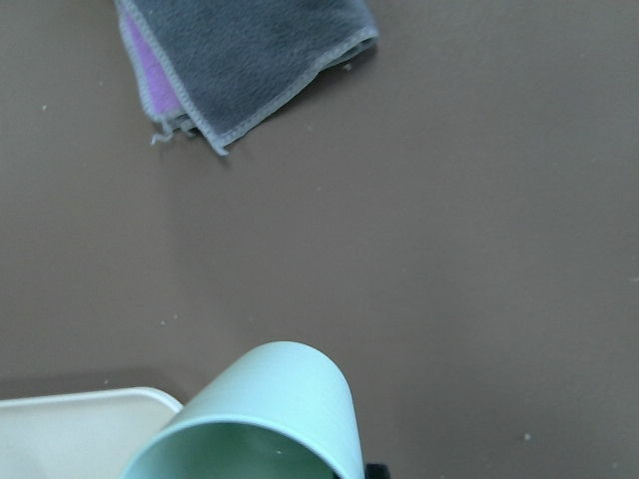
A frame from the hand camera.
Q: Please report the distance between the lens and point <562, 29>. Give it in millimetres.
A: approx. 218mm
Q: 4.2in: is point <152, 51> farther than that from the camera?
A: yes
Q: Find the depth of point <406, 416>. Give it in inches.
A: approx. 9.7in
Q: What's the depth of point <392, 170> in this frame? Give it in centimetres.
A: approx. 23.9cm
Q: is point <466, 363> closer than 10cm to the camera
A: no
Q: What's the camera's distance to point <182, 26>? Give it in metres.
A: approx. 0.248m
